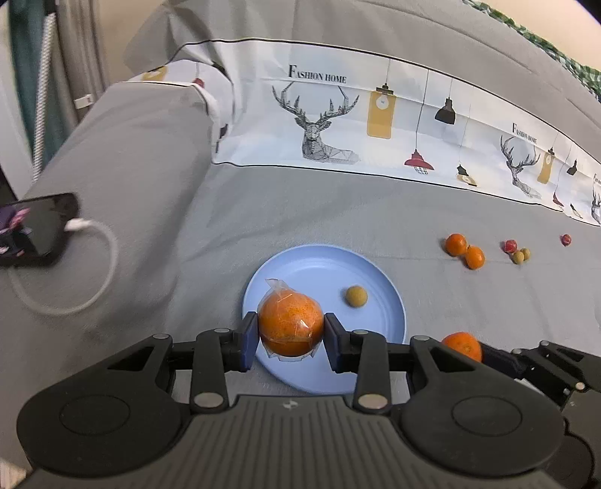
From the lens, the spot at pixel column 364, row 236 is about 434 millimeters away.
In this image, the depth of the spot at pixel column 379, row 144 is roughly 590 millimeters.
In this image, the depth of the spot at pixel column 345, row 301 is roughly 352 millimeters.
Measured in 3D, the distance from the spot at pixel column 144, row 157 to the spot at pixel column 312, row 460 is 327 millimeters.
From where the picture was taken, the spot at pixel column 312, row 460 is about 42 millimeters away.
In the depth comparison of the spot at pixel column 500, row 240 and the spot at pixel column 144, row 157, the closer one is the spot at pixel column 144, row 157.
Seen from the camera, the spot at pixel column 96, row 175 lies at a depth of 228 millimeters.
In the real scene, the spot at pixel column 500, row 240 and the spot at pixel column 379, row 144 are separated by 346 millimeters, point to point.
